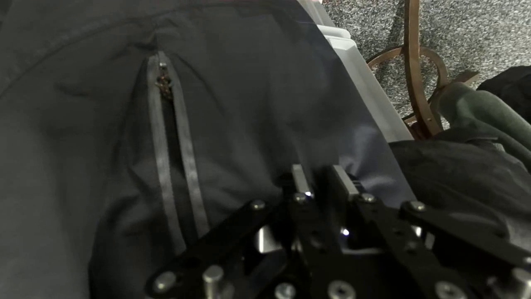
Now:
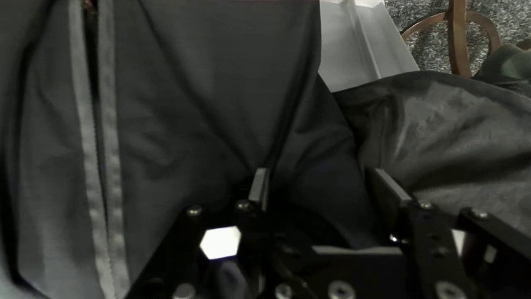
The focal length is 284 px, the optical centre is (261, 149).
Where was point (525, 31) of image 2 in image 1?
[465, 63]
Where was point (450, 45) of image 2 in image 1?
[407, 76]
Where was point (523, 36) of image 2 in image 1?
[464, 67]
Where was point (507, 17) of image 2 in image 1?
[451, 51]
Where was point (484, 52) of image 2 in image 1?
[434, 80]
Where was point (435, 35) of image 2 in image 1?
[393, 65]
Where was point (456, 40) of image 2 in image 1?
[412, 72]
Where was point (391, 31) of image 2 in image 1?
[368, 75]
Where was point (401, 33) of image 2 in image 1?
[364, 64]
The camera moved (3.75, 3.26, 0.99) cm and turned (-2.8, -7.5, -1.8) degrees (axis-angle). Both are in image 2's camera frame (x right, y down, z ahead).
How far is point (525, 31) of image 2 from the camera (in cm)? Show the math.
Same point in image 1: (465, 63)
Lens distortion: small
With the camera's turn undone = (465, 63) rotated by (2.8, 7.5, 1.8) degrees = (535, 45)
Parallax in y = 45 - 31 = 14 px
Pixels from centre = 45 - 149 = -104 px
Depth = (focal length * move down - pixels from centre * move ahead) / parallax = (284 * 3.26 - (-104) * 0.99) / 14 = (925.84 - (-102.96)) / 14 = 1028.8 / 14 = 73.5 cm
